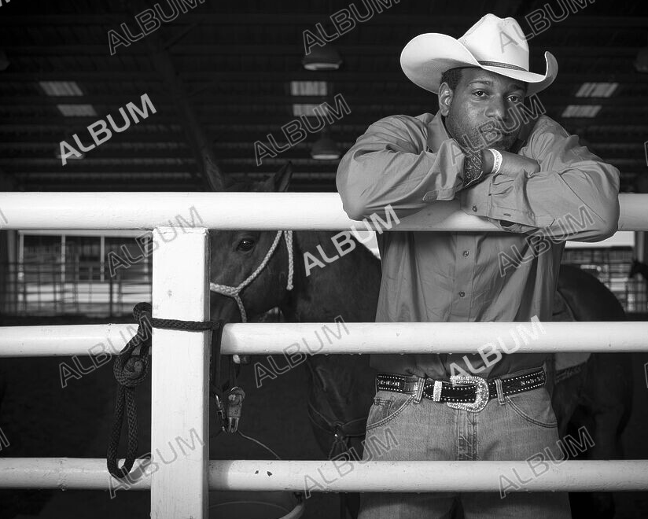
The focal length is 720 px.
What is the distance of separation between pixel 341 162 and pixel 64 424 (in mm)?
5509

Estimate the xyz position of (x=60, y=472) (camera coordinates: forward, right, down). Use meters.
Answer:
(1.59, -0.57, 0.46)

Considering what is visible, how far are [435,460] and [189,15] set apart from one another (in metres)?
9.88

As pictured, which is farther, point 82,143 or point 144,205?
point 82,143

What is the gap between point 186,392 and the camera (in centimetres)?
155

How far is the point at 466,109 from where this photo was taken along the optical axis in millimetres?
2040

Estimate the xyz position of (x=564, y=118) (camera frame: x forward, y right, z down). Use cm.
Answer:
(1512, 514, -302)

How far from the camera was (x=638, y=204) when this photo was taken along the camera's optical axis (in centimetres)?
163

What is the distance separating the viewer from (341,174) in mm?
1683

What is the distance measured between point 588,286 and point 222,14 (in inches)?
297

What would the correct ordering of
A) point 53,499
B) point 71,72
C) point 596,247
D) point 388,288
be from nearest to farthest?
point 388,288 < point 53,499 < point 71,72 < point 596,247

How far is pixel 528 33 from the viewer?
10.1 metres

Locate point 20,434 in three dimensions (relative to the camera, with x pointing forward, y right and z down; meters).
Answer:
(6.44, -2.66, 1.54)

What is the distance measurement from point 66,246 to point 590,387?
2112 centimetres

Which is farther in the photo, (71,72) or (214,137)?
(214,137)

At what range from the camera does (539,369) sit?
1.89 meters

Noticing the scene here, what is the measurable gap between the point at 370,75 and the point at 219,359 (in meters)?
11.6

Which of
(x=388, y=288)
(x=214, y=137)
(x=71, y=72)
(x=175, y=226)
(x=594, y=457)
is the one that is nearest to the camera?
(x=175, y=226)

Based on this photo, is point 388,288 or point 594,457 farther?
point 594,457

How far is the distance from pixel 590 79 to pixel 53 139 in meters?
11.4

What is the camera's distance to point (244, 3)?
33.6ft

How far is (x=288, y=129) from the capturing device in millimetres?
14976

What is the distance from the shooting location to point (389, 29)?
11.0 meters
